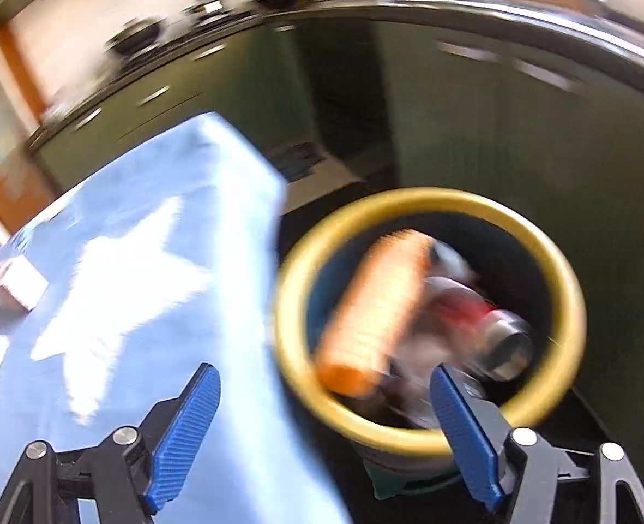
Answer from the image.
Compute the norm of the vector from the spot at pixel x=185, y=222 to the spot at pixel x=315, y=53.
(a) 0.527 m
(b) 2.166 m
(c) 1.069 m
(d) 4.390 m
c
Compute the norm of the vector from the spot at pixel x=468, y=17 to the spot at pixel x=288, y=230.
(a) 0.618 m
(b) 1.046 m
b
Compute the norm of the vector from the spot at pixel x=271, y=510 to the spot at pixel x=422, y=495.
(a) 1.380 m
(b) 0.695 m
b
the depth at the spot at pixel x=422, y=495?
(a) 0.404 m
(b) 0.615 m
b
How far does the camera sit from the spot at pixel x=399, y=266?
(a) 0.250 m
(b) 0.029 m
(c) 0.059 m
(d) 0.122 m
a
